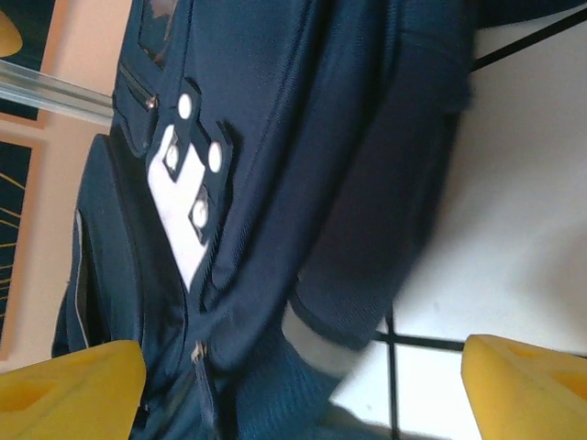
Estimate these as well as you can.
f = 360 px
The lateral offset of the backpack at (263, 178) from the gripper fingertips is 1.2 cm to the left.
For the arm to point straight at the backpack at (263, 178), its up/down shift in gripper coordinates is 3.2 cm up.
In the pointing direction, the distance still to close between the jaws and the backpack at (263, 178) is 4.8 cm.
